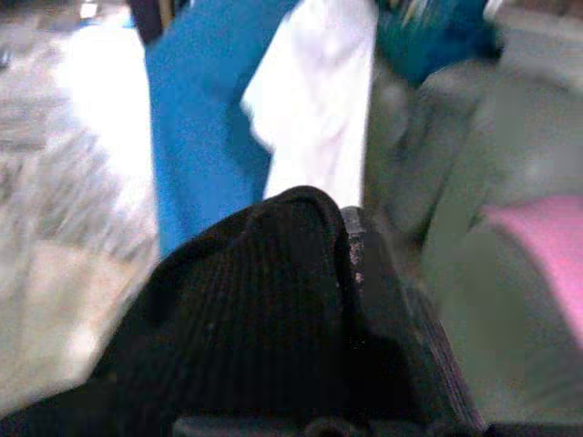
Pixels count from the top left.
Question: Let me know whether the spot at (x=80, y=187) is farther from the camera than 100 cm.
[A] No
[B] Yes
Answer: B

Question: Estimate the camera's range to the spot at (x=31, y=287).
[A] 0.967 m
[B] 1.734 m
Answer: A

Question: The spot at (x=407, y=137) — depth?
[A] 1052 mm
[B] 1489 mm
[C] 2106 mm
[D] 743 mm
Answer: A

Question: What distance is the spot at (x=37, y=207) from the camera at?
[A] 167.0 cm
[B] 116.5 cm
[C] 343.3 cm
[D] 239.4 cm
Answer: B

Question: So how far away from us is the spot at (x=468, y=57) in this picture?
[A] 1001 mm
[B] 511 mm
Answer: A

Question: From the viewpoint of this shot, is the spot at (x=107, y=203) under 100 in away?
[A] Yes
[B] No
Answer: A

